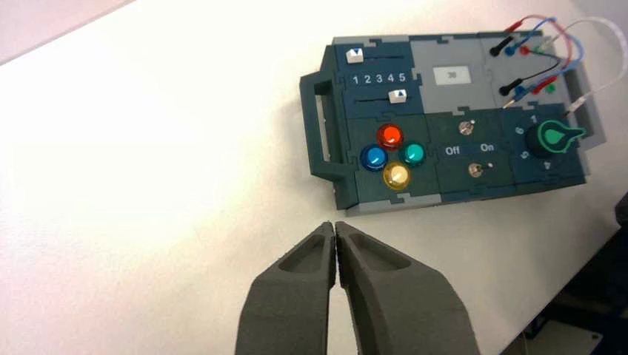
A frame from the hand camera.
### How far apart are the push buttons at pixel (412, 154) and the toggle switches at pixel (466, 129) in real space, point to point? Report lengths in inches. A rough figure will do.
3 inches

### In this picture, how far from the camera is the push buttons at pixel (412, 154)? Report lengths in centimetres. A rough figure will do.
37 centimetres

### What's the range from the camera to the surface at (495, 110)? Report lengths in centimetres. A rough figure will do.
40 centimetres

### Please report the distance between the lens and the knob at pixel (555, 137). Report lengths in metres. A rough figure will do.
0.38 metres

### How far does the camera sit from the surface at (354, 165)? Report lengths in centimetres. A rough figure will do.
37 centimetres

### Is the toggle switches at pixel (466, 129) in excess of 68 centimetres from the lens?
nope

